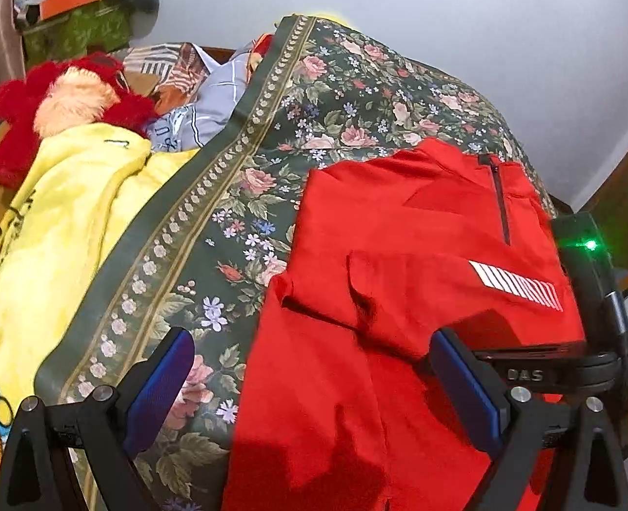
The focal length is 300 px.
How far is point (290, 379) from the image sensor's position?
0.645ft

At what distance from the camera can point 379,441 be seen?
0.182 meters

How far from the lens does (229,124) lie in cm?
40.4

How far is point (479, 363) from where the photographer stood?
3.25 inches

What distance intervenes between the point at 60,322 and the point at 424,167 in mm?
437

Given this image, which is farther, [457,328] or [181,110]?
[181,110]

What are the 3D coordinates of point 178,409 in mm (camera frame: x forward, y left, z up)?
(156, 84, -96)

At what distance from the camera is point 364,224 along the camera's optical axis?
1.023 feet

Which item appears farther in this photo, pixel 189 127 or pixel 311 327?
pixel 189 127

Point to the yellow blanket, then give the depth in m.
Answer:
[57,236], 0.189 m

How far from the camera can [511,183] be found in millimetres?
368

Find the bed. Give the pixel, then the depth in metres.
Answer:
(350, 94), 0.467 metres

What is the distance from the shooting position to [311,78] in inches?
17.36

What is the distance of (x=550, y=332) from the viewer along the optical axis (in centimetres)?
25.6

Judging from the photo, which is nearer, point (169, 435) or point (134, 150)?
point (169, 435)

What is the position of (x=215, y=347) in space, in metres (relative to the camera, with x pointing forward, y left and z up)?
(0.195, 0.068, -0.064)

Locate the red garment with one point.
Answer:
(409,275)

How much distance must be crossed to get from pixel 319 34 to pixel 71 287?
58.5cm

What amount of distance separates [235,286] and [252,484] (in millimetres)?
156

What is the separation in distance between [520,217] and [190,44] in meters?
0.915

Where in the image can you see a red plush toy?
[67, 104]
